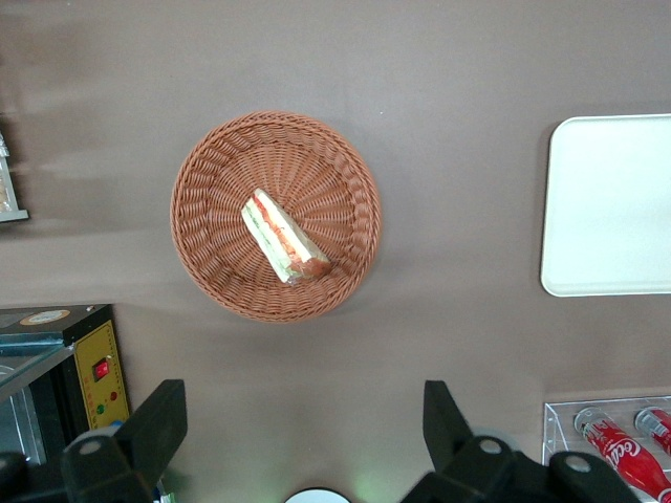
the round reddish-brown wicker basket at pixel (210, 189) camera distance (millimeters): 592
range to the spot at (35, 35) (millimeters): 564
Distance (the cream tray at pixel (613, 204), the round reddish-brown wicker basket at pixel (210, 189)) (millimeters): 595
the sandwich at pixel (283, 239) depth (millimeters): 521
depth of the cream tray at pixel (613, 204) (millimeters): 598
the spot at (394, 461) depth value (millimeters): 697
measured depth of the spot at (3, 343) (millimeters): 526
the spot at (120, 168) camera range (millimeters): 600
